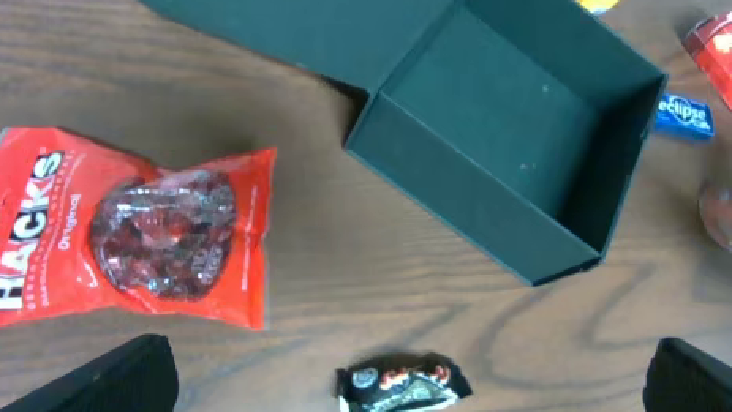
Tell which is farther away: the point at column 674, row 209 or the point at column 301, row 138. The point at column 674, row 209
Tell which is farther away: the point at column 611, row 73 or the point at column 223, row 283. The point at column 611, row 73
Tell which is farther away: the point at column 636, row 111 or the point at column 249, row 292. The point at column 636, row 111
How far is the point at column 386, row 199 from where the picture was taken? 37.9cm
